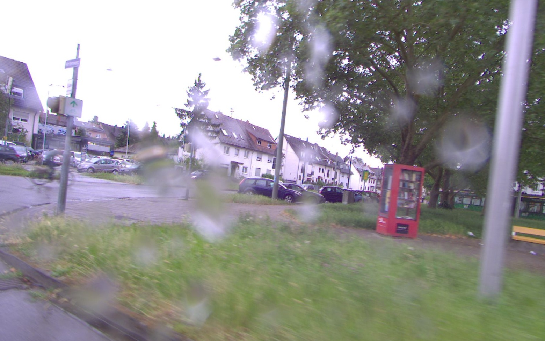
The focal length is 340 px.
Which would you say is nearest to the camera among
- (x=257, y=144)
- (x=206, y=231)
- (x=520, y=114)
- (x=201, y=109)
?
(x=520, y=114)

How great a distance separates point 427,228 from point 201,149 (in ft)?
170

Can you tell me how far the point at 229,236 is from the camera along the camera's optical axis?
652 cm

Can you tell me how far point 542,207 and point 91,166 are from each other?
157 feet

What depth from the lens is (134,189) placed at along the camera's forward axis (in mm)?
20447

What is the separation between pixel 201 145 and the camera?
5087cm

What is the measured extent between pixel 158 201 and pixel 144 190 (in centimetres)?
516

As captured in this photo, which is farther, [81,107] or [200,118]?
[200,118]

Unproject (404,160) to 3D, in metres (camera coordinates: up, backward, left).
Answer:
(0.51, -17.95, -6.92)

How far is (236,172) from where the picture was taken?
205ft

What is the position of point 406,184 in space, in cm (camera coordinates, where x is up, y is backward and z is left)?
(-42, -1066, -422)

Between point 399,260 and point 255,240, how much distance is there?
267 cm

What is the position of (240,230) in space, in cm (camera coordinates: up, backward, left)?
(-119, -711, 67)

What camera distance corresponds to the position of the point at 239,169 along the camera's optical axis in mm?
63286

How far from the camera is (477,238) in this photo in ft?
41.0

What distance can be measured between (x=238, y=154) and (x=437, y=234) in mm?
52302

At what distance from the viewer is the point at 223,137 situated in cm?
5936

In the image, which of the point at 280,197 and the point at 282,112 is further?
the point at 280,197

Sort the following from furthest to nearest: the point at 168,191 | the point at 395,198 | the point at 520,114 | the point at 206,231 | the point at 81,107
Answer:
the point at 168,191, the point at 395,198, the point at 81,107, the point at 206,231, the point at 520,114

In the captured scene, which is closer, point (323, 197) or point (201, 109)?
point (323, 197)

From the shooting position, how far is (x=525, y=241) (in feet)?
35.2

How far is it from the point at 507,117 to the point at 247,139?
63.7 metres

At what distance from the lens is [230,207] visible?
15895 millimetres
